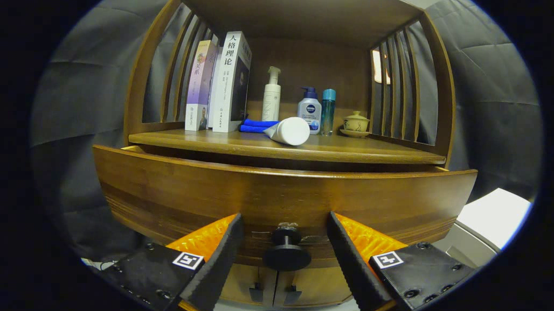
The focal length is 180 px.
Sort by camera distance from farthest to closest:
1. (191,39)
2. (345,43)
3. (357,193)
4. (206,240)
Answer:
(345,43) > (191,39) > (357,193) > (206,240)

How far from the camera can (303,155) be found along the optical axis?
202 millimetres

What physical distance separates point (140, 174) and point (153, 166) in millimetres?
27

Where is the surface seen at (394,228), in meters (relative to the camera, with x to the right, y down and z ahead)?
(0.130, 0.098, 0.150)

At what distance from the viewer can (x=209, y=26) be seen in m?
0.363

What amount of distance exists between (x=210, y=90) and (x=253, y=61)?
0.253 meters

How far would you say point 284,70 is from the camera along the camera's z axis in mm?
509

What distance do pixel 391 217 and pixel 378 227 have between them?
0.061 feet

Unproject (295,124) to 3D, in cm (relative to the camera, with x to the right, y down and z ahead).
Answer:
(2.1, -4.3, 20.7)

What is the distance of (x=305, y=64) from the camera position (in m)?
0.503

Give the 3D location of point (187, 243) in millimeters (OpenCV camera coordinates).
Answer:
(-60, 67, 92)

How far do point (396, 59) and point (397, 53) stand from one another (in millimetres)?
27

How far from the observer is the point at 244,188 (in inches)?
5.60

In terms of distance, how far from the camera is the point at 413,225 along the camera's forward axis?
5.89 inches

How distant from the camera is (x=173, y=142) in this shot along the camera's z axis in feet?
0.702

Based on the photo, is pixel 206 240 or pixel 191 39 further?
pixel 191 39

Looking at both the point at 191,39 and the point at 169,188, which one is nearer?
the point at 169,188

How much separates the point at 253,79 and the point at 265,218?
507 millimetres

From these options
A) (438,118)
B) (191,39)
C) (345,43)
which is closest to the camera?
(438,118)

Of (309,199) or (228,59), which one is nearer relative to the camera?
(309,199)

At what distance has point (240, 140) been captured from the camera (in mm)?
250

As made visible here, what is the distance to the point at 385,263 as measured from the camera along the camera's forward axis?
59mm

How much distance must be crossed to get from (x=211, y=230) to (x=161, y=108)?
315 mm
